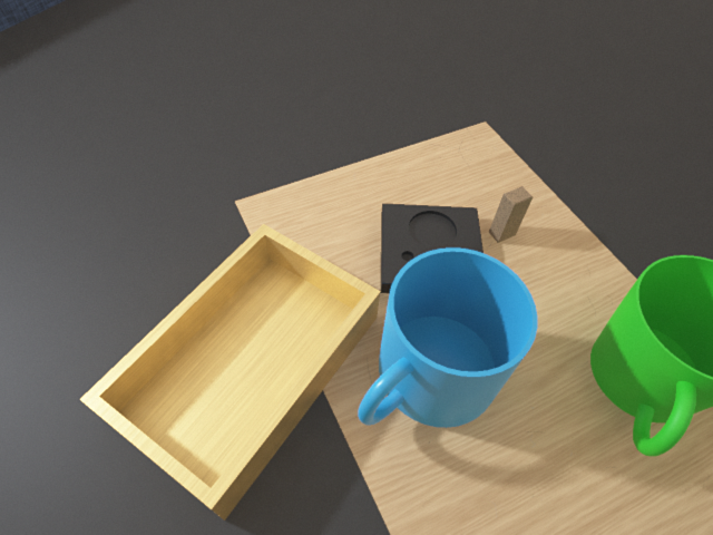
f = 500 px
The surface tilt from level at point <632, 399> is 84 degrees.
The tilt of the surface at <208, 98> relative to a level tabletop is 0 degrees.
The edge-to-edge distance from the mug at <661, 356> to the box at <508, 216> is 10.5 centimeters.
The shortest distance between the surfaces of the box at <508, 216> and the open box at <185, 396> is 13.4 centimeters.
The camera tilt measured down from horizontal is 55 degrees.
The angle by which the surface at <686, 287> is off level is 86 degrees.
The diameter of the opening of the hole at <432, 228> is 4.2 centimeters.
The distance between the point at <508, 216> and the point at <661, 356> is 16.1 centimeters.
